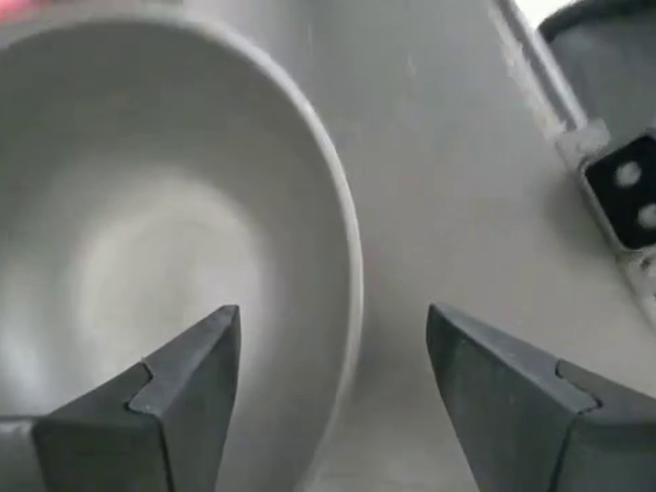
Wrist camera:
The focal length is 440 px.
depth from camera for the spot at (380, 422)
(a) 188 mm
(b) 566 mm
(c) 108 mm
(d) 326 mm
a
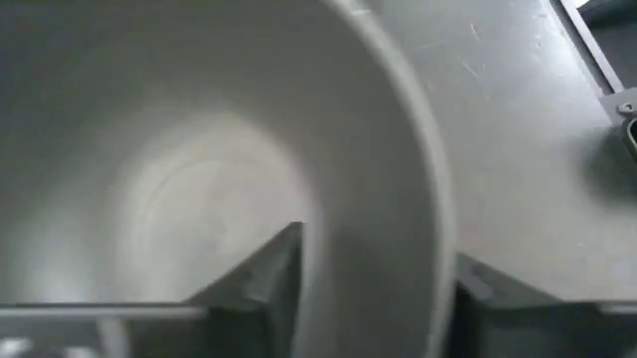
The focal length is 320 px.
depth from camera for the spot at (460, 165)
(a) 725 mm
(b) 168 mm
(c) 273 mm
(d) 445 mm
b
